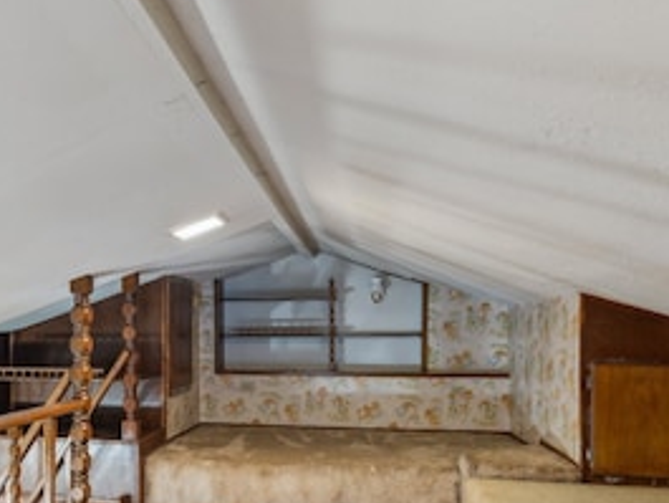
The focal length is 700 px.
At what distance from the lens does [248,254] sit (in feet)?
16.5

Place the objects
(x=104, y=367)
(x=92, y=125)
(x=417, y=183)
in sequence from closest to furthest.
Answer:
(x=92, y=125) < (x=417, y=183) < (x=104, y=367)

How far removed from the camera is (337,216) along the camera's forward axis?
12.5 ft

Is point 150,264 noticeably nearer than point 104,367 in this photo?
Yes

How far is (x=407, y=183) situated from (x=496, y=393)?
399cm

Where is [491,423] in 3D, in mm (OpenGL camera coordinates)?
(1210, -1434, -6131)

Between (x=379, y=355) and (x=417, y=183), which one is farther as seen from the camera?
(x=379, y=355)

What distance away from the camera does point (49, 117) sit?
5.51 feet

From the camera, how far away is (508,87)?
4.94ft

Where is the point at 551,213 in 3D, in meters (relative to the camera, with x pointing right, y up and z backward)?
(0.63, 0.10, -2.44)

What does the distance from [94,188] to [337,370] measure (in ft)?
13.4

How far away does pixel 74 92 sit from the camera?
162cm

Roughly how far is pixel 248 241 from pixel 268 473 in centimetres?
144

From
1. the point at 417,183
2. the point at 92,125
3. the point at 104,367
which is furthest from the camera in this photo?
the point at 104,367

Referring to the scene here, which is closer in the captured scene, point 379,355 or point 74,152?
point 74,152

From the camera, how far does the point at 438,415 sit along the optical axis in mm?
6098

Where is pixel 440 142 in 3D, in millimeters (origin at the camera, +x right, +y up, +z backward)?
(244, 269, -1988)

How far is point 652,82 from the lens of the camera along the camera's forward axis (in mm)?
1345

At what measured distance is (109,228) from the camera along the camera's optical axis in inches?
115

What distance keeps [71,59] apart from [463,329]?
5.13 meters

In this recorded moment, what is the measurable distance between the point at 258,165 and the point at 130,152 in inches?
28.0

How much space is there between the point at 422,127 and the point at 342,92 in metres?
0.24

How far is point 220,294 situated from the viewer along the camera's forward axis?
6.19m
